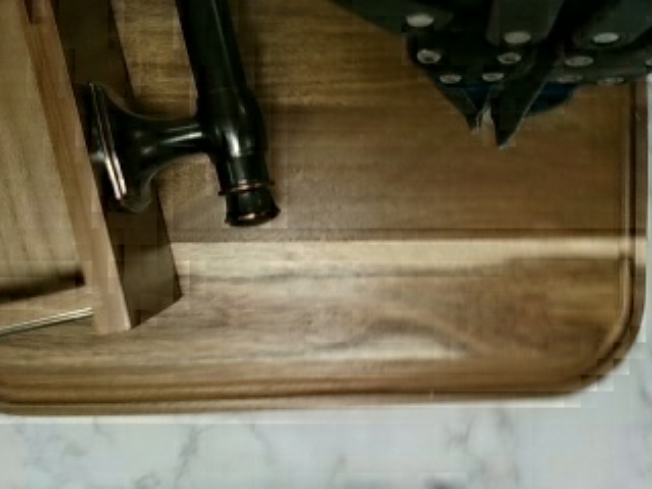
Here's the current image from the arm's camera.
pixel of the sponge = No sponge in view.
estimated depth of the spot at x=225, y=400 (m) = 0.35
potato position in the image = Not visible.
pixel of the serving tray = x=388, y=306
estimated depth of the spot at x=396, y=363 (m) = 0.35
